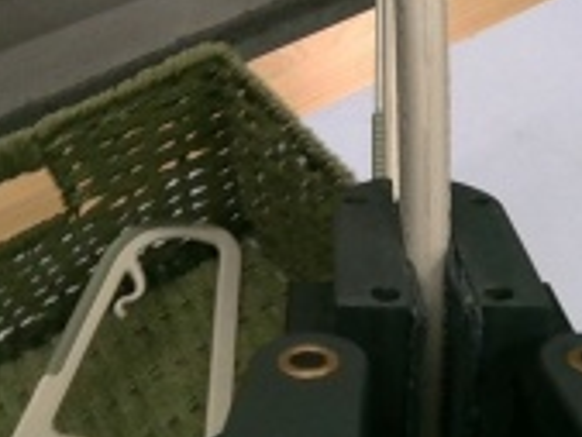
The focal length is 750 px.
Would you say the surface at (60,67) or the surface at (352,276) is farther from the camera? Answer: surface at (60,67)
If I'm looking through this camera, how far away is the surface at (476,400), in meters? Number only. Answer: 0.081
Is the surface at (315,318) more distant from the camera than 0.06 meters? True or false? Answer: true
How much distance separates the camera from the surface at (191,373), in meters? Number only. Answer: 0.357
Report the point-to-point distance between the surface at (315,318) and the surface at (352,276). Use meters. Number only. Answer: 0.008
